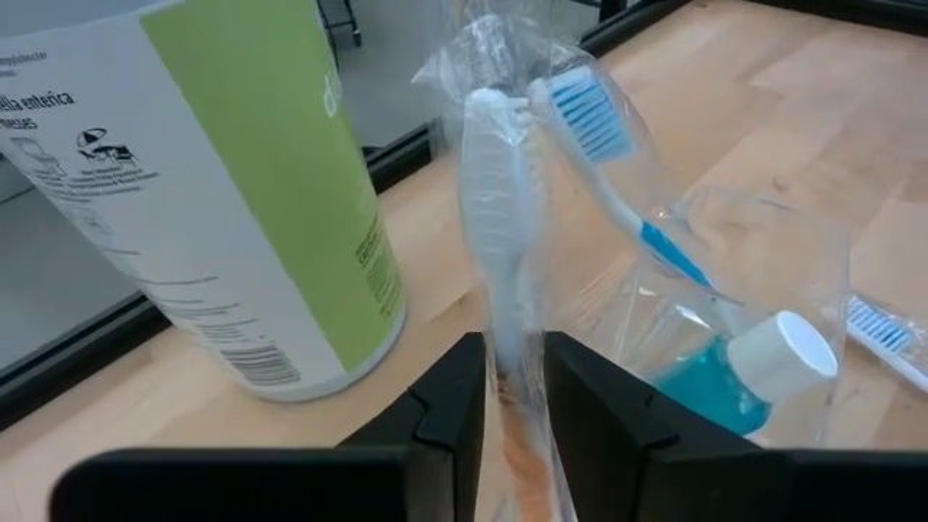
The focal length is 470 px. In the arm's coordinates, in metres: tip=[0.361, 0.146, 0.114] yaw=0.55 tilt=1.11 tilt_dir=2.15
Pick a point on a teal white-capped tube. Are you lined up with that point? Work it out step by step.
Teal white-capped tube: at (754, 361)
Spot straight below the gripper: (511, 347)
Gap right in the image ≈ 0.076 m
Gap up in the image ≈ 0.015 m, ignoring height (the point only appears below the landing spot because of the viewpoint)
Image right, in the arm's axes = (cos(yaw), sin(yaw)) = (cos(0.55), sin(0.55)) = (0.853, 0.523)
Image up, in the arm's axes = (-sin(yaw), cos(yaw)) = (-0.523, 0.853)
Move = gap right · image right + gap up · image up = 0.076 · (0.853, 0.523) + 0.015 · (-0.523, 0.853) = (0.057, 0.053) m
New position = tip + move = (0.361, 0.146) + (0.057, 0.053) = (0.418, 0.199) m
Distance to move = √(0.057² + 0.053²) = 0.078 m
Lined up (within 0.02 m)? 0.078 ≥ 0.02, so no
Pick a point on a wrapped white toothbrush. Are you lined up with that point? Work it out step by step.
Wrapped white toothbrush: at (498, 189)
Spot straight below the gripper: (511, 347)
Gap right in the image ≈ -0.001 m
Gap up in the image ≈ 0.023 m
Image right, in the arm's axes = (cos(yaw), sin(yaw)) = (cos(0.55), sin(0.55)) = (0.853, 0.523)
Image up, in the arm's axes = (-sin(yaw), cos(yaw)) = (-0.523, 0.853)
Move = gap right · image right + gap up · image up = -0.001 · (0.853, 0.523) + 0.023 · (-0.523, 0.853) = (-0.013, 0.019) m
New position = tip + move = (0.361, 0.146) + (-0.013, 0.019) = (0.348, 0.165) m
Distance to move = √((-0.013)² + 0.019²) = 0.023 m
Lined up (within 0.02 m)? 0.023 ≥ 0.02, so no
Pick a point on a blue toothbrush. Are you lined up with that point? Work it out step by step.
Blue toothbrush: at (592, 119)
Spot straight below the gripper: (511, 347)
Gap right in the image ≈ 0.023 m
Gap up in the image ≈ 0.046 m
Image right, in the arm's axes = (cos(yaw), sin(yaw)) = (cos(0.55), sin(0.55)) = (0.853, 0.523)
Image up, in the arm's axes = (-sin(yaw), cos(yaw)) = (-0.523, 0.853)
Move = gap right · image right + gap up · image up = 0.023 · (0.853, 0.523) + 0.046 · (-0.523, 0.853) = (-0.004, 0.051) m
New position = tip + move = (0.361, 0.146) + (-0.004, 0.051) = (0.357, 0.197) m
Distance to move = √((-0.004)² + 0.051²) = 0.051 m
Lined up (within 0.02 m)? 0.051 ≥ 0.02, so no
